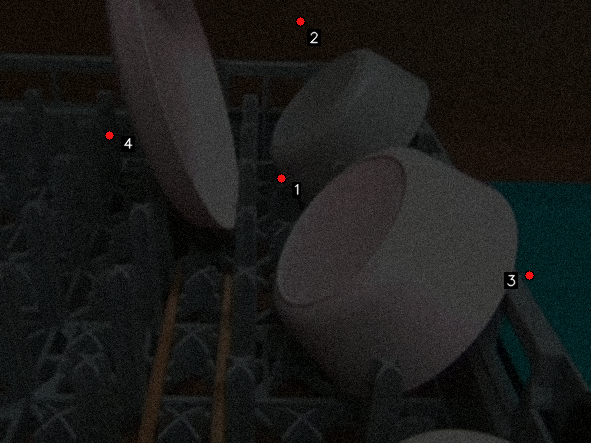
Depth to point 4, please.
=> Depth: 45.1 cm.
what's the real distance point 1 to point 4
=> 13.5 cm or so.
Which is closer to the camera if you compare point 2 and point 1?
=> Point 1 is nearer.
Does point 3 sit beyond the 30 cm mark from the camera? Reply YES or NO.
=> YES
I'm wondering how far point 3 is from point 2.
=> Estimated: 30.9 cm.
